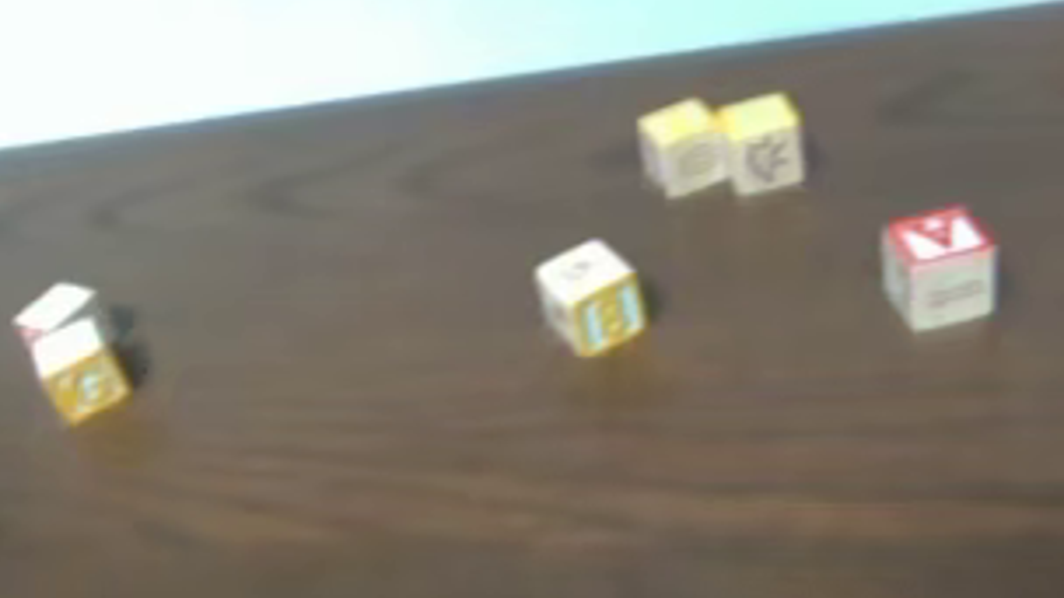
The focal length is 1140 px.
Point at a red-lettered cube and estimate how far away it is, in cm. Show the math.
Pixel: (939, 250)
Edge pixels: (929, 216), (953, 322)
Apparent size = √((953 − 929)² + (322 − 216)²) = 109 px
True size ≈ 3.8 cm
Distance = focal length × true size / apparent size = 1140 × 3.8 / 109 = 39.7 cm
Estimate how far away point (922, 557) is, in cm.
33.4
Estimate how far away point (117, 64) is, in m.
0.72
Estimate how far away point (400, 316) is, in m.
0.50
